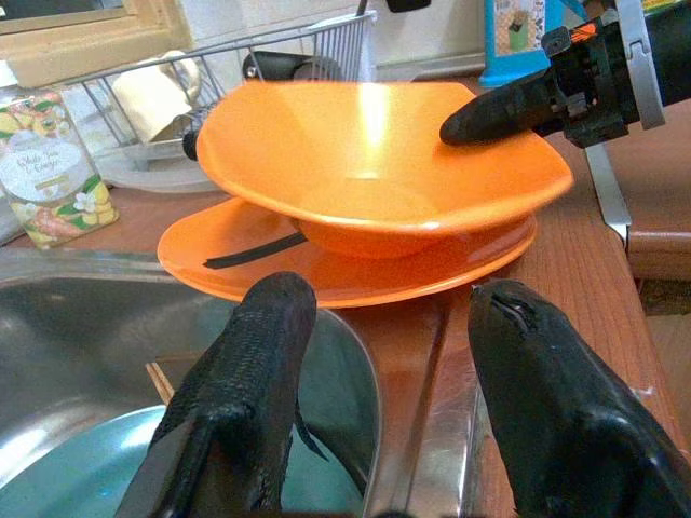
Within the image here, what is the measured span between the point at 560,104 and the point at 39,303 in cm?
39.2

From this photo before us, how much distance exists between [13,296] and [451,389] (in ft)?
1.122

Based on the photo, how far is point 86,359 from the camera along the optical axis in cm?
36.1

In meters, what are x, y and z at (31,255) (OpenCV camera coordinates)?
(-0.267, -0.004, 0.364)

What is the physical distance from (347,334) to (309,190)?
0.118m

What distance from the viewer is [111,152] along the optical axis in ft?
1.706

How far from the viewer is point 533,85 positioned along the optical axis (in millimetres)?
247

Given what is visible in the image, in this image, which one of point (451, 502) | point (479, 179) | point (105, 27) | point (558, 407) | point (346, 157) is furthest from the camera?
point (105, 27)

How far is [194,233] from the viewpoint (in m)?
0.297

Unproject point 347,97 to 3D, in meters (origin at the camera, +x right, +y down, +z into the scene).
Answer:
(-0.002, -0.119, 0.320)

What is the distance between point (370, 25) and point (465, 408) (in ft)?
1.913

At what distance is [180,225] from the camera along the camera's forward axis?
0.306 meters

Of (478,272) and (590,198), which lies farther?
(590,198)

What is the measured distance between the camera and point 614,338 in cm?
19.0

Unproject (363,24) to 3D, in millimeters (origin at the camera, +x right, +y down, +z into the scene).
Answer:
(19, -318, 585)

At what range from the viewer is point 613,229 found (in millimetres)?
265

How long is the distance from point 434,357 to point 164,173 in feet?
1.213

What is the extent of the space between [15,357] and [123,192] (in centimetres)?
20.7

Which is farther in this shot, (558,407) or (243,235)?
(243,235)

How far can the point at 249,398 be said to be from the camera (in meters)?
0.061

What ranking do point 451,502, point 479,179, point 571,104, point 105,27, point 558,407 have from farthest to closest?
point 105,27
point 479,179
point 571,104
point 451,502
point 558,407

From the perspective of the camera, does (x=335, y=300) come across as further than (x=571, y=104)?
No

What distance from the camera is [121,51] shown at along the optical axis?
23.04 inches
